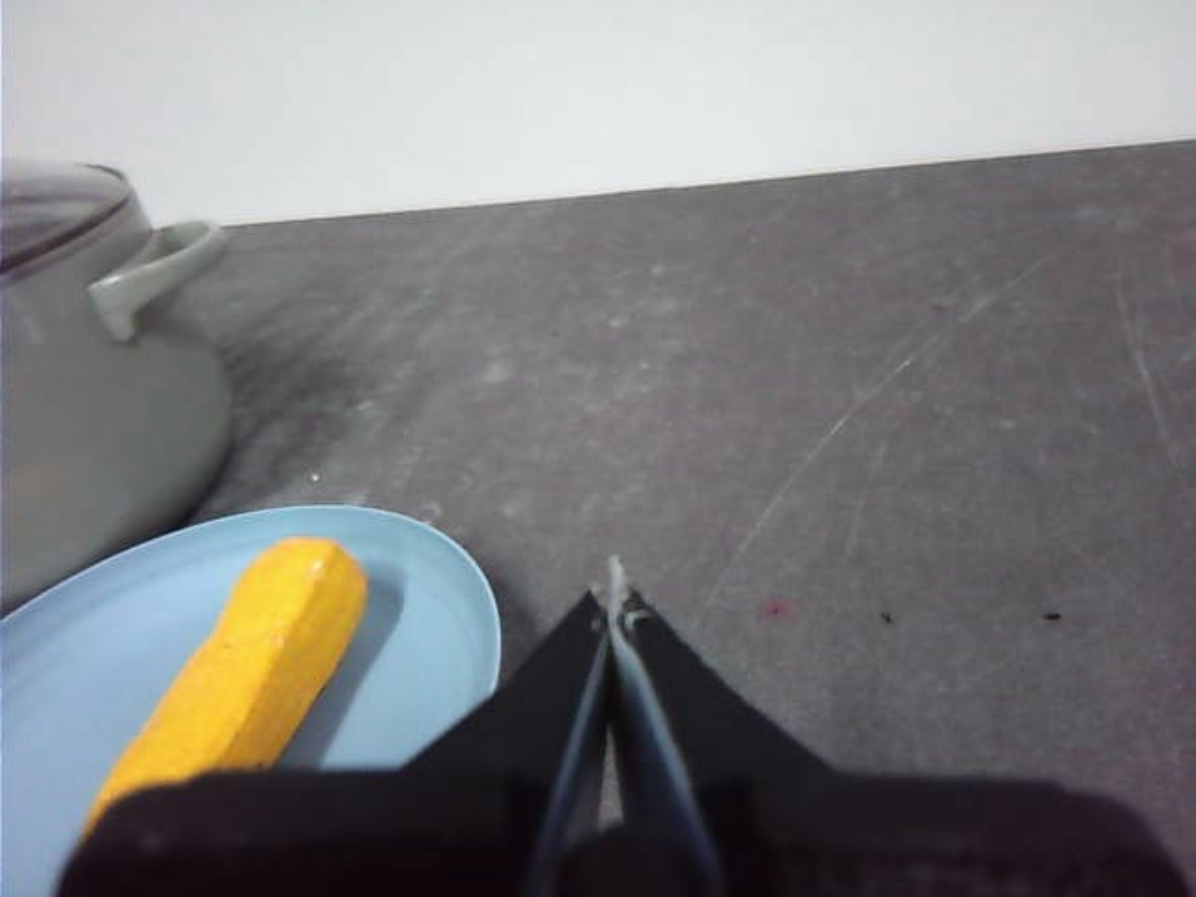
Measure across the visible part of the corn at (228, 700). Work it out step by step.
True size ≈ 3.9 cm
Endpoints: (182, 670), (289, 741)
Apparent size = √((289 − 182)² + (741 − 670)²) = 128 px
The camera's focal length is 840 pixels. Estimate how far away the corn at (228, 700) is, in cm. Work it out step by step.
Depth = focal length × true size ÷ apparent size = 840 × 3.9 ÷ 128 = 25.6 cm
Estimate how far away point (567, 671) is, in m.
0.10
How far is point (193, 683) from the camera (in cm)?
25.0
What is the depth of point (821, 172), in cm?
71.9
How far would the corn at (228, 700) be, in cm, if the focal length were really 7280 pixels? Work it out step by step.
Depth = focal length × true size ÷ apparent size = 7280 × 3.9 ÷ 128 = 221.8 cm
